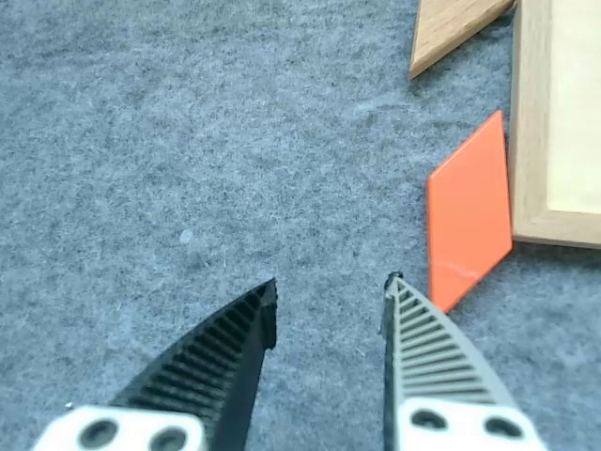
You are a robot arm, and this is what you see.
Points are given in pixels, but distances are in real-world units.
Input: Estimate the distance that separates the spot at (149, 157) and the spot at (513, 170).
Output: about 135 mm
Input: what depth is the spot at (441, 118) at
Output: about 154 mm
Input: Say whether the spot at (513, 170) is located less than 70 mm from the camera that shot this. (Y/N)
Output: N
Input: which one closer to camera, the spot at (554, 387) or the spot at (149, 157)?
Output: the spot at (554, 387)
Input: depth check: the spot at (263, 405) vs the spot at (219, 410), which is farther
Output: the spot at (263, 405)
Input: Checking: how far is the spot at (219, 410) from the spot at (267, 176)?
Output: about 96 mm
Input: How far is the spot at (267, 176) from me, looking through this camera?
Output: about 161 mm
